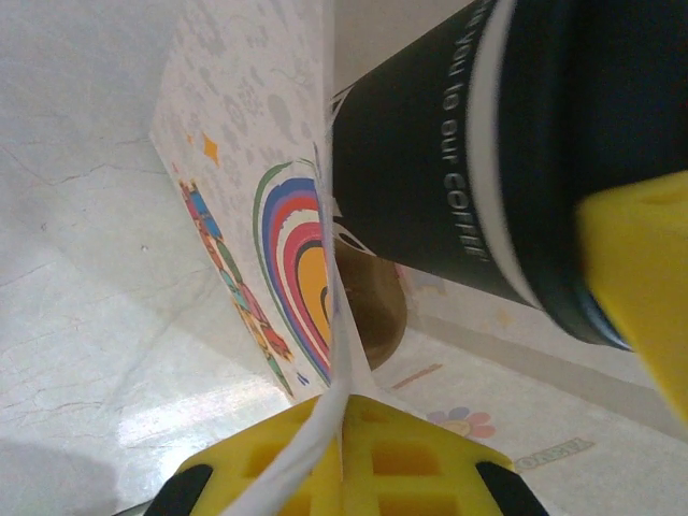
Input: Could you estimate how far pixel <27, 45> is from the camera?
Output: approx. 0.261 m
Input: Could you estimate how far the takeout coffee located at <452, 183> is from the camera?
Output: approx. 0.079 m
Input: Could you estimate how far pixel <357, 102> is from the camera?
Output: approx. 0.117 m
